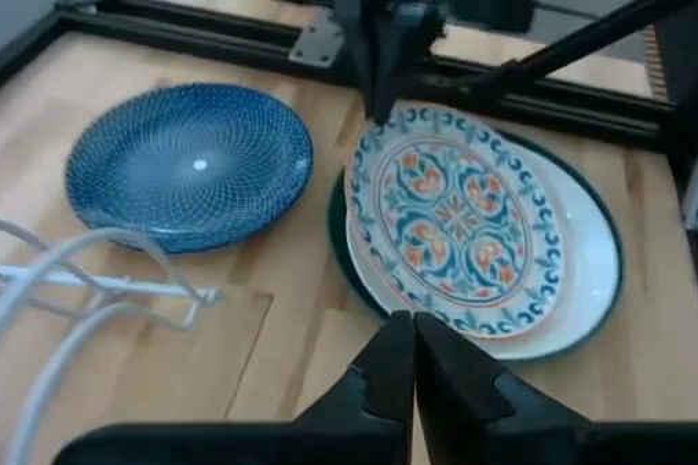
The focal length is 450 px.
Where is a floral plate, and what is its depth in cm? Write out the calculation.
Location: (456, 220)
Endpoints: (352, 165), (562, 276)
Size in pixels = sqrt((562 - 352)^2 + (276 - 165)^2) = 238 px
Real size ≈ 19.6 cm
Distance = focal length * real size / size in pixels = 450 * 19.6 / 238 = 37.1 cm
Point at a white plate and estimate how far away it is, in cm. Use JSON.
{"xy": [594, 281], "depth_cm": 35.6}
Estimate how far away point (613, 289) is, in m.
0.345
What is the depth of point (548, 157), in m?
0.422
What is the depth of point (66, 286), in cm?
34.3
